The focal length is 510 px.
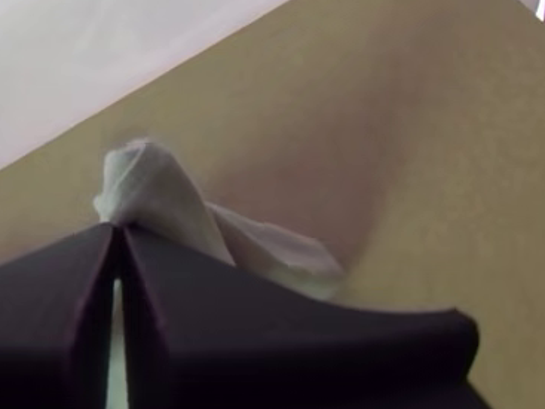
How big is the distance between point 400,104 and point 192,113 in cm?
15.5

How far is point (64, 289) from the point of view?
0.058 metres

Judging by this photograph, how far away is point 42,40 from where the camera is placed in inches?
14.34

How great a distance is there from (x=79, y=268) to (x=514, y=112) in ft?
0.990

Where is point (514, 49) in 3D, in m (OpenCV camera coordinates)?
(0.173, -0.093, 0.314)

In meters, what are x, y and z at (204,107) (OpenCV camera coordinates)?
(-0.051, -0.072, 0.375)

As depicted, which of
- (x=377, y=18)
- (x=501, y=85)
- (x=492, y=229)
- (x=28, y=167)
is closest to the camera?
(x=492, y=229)

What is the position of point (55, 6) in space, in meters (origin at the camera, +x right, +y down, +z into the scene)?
(-0.165, -0.153, 0.347)

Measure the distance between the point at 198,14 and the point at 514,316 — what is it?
333 millimetres

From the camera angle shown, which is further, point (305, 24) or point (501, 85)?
point (305, 24)

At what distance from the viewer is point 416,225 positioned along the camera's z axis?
0.956 ft

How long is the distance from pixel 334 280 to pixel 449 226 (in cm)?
7.2

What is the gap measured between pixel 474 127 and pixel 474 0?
108 millimetres

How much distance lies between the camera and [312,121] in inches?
13.48

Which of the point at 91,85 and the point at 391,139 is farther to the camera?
the point at 91,85

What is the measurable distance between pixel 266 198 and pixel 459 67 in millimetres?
157

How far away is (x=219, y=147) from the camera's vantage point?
1.170 feet

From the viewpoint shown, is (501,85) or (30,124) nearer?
(501,85)

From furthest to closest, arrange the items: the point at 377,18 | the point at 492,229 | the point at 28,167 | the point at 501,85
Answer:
the point at 28,167
the point at 377,18
the point at 501,85
the point at 492,229

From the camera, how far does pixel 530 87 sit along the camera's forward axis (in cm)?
30.0

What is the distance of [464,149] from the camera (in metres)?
0.300

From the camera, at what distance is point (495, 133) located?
29.7 centimetres

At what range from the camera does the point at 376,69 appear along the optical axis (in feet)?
1.130
